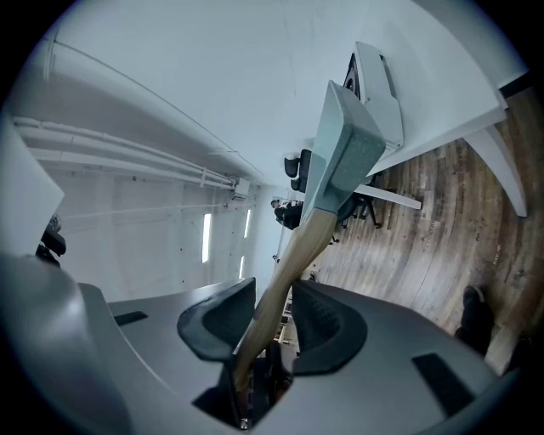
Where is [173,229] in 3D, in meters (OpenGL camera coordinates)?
(-2.568, -0.317, -2.752)

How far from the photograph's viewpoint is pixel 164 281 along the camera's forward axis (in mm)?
2522

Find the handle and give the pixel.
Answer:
(285, 267)

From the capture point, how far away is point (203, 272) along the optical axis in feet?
13.162

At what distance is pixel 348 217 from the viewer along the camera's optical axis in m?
1.268

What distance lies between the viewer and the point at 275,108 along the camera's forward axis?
0.849m

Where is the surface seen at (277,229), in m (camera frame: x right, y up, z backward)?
(0.131, -0.556, -5.652)

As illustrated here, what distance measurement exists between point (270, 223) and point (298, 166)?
421.2 centimetres

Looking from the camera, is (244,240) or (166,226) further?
(244,240)

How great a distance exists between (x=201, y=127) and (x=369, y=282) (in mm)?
2675

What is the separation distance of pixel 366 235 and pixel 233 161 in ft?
9.634

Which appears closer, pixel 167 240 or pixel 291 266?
pixel 291 266

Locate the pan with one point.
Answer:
(343, 144)

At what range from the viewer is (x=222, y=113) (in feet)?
3.175

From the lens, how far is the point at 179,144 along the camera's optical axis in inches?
71.05

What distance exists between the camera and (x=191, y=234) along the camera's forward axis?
334.9cm

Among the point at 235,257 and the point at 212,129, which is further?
the point at 235,257

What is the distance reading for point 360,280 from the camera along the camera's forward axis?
1.298m

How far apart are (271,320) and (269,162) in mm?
2717
